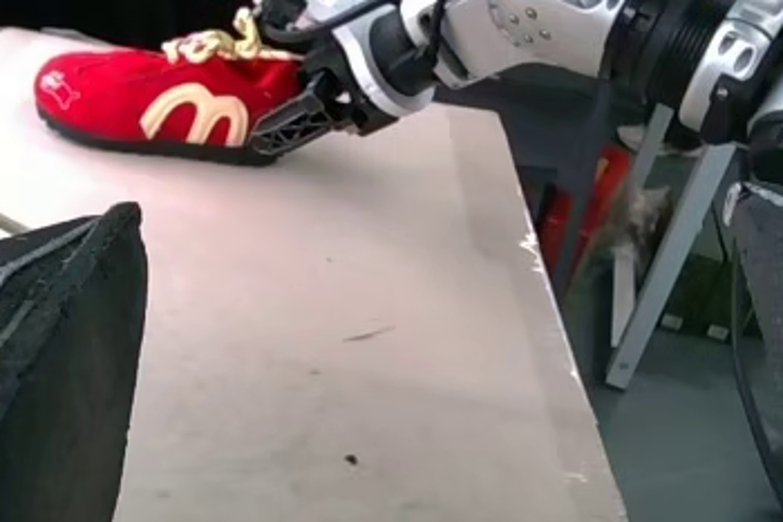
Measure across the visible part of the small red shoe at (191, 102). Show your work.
Real span ≈ 13.8 cm
Edges: (63, 135), (295, 77)
Span in pixels = √((295 - 63)² + (135 - 77)²) = 239 px
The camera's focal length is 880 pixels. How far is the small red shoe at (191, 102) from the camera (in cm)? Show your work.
Distance = focal length × real span / span in pixels = 880 × 13.8 / 239 = 50.8 cm
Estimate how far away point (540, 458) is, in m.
0.363
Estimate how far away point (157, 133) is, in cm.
50.2
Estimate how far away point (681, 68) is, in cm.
37.5
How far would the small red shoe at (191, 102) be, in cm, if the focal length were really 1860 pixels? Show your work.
Distance = focal length × real span / span in pixels = 1860 × 13.8 / 239 = 107.4 cm
